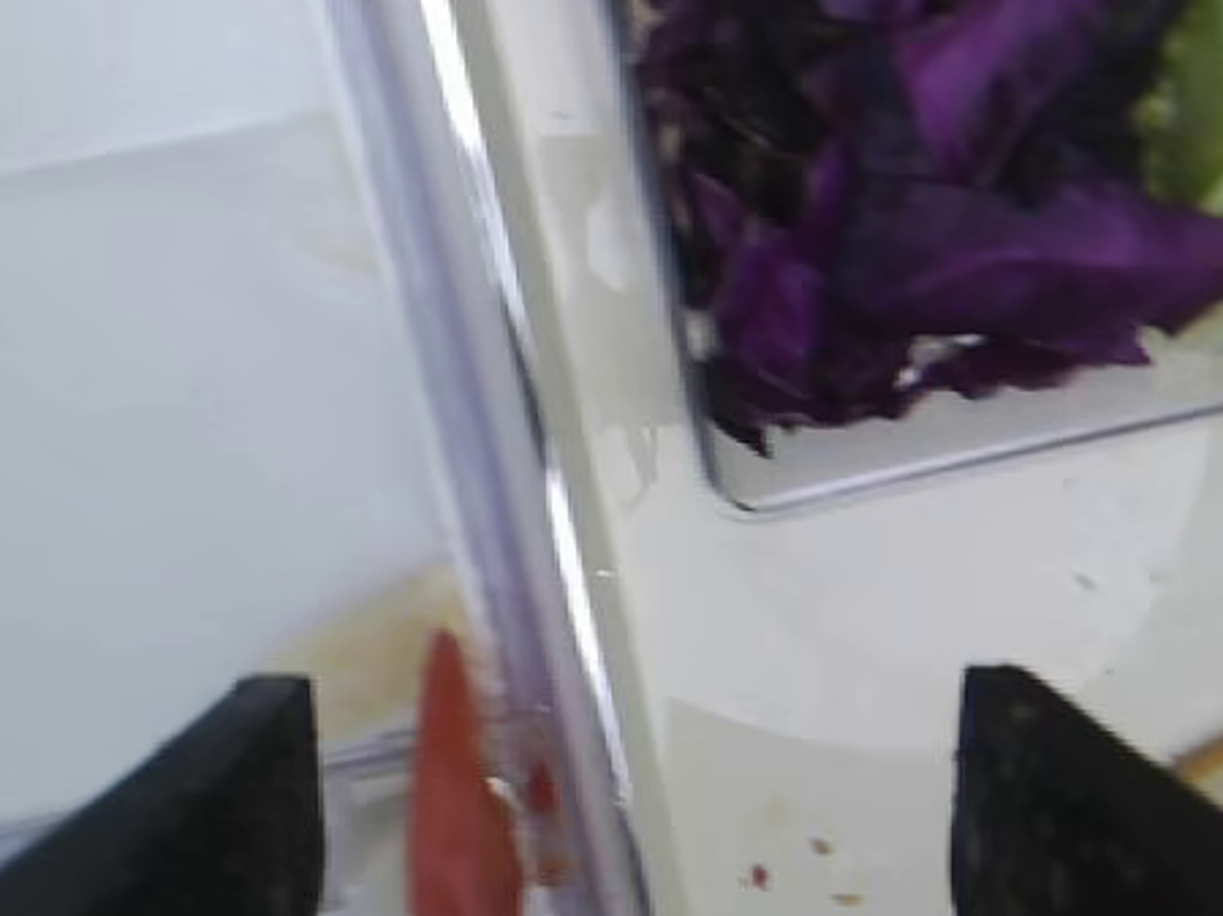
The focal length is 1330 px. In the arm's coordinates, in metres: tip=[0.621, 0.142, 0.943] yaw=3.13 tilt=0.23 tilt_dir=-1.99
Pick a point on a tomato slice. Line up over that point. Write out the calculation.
Tomato slice: pixel (468, 876)
Where the gripper would land: (559, 473)
Offset right in the image ≈ -0.019 m
Offset up in the image ≈ -0.064 m
Image right, in the arm's axes = (cos(yaw), sin(yaw)) = (cos(3.13), sin(3.13)) = (-1.000, 0.012)
Image up, in the arm's axes = (-sin(yaw), cos(yaw)) = (-0.012, -1.000)
Move = offset right × image right + offset up × image up = -0.019 × (-1.000, 0.012) + (-0.064) × (-0.012, -1.000) = (0.020, 0.064) m
Goal = tip + move = (0.621, 0.142) + (0.020, 0.064) = (0.641, 0.206) m
Length of the move = √(0.020² + 0.064²) = 0.067 m
Already lined up (within 0.02 m)? 0.067 ≥ 0.02, so no
